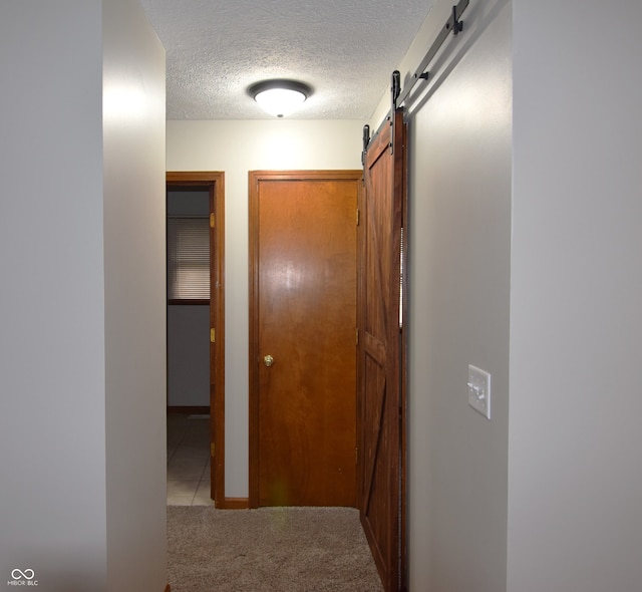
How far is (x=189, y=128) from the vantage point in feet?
11.5

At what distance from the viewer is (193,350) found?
19.7ft

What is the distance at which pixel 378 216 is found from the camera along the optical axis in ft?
9.12

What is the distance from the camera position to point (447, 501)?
72.9 inches

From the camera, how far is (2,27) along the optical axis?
1.60 m

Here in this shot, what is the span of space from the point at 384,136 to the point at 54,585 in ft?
7.19

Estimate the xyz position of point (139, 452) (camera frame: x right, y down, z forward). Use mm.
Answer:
(-673, 580, 2027)

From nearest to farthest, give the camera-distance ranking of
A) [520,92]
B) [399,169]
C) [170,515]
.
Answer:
[520,92], [399,169], [170,515]

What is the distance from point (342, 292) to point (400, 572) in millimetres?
1644

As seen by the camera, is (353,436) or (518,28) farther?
(353,436)

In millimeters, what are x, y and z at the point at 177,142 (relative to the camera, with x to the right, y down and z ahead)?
(-922, -980, 3496)

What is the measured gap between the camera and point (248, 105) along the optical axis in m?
3.20

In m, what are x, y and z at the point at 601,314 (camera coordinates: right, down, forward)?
(0.70, 0.05, 1.36)

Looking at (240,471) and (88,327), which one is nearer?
(88,327)

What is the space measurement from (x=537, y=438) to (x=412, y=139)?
4.56ft

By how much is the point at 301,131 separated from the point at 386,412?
1.89m

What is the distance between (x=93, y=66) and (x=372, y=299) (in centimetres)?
182

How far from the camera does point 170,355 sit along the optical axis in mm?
5988

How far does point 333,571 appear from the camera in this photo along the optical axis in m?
2.74

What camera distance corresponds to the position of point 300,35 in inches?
88.7

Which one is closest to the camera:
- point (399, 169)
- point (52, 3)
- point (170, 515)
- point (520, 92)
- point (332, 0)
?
point (520, 92)

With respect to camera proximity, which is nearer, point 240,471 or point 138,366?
point 138,366

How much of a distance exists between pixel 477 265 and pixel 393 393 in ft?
3.27
